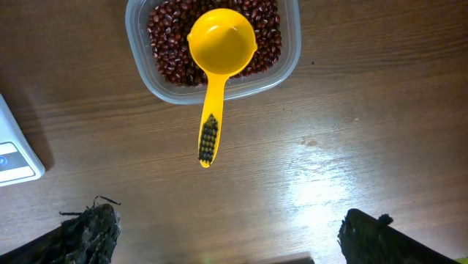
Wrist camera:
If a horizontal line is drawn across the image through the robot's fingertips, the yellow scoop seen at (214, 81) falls above it.
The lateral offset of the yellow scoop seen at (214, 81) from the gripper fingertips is 1.8 cm to the left.
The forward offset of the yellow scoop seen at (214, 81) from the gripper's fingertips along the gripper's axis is 16.0 cm.
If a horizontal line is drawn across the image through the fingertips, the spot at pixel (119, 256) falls below it.
